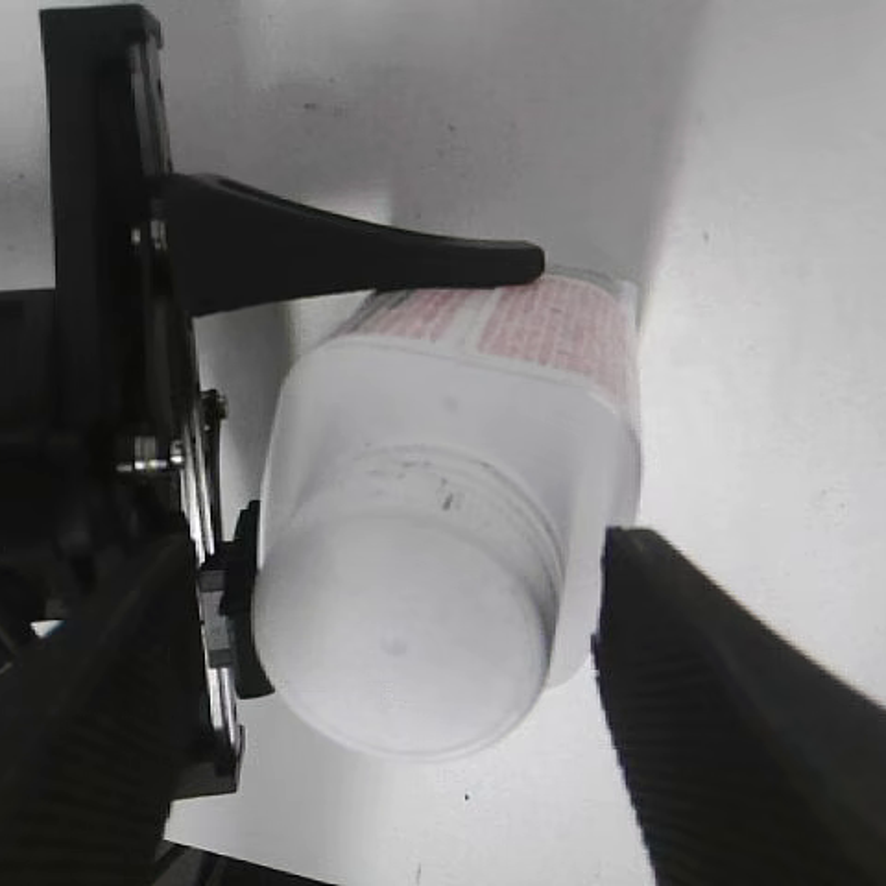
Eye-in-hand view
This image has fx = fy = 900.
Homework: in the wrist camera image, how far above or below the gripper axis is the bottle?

1.9 centimeters up

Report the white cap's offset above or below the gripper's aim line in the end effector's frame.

1.0 centimeters up

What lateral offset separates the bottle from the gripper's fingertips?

0.7 centimeters to the right

